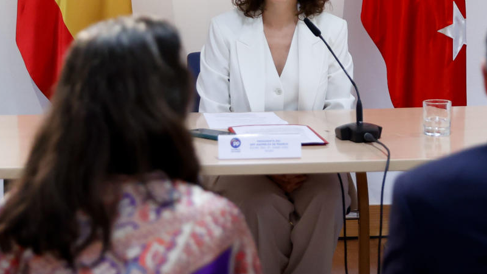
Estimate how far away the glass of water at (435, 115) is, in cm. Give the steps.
Edge pixels: (437, 99), (437, 136)
Real size: about 10.6 cm
Size in pixels = 136 - 99 = 37 px
Focal length: about 970 px
Depth = focal length * real size / size in pixels = 970 * 10.6 / 37 = 277.9 cm
